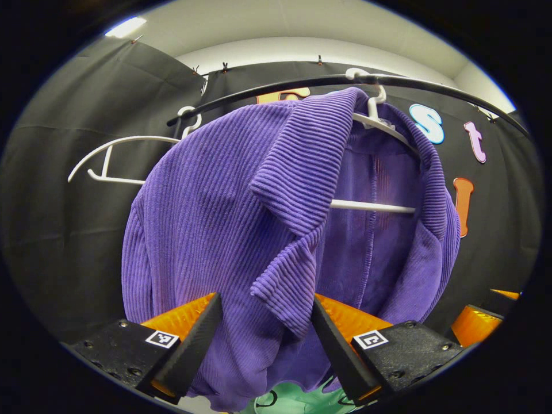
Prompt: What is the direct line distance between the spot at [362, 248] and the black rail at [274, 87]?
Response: My estimate is 10.6 inches.

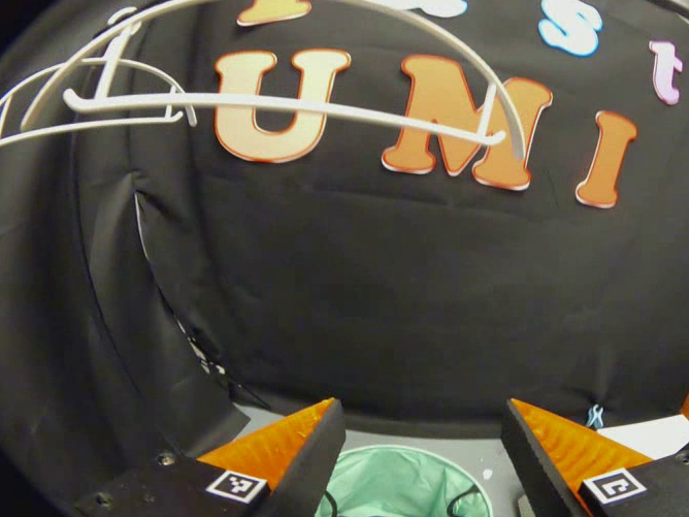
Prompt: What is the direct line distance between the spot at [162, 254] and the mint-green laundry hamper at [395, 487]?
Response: My estimate is 35.9 inches.

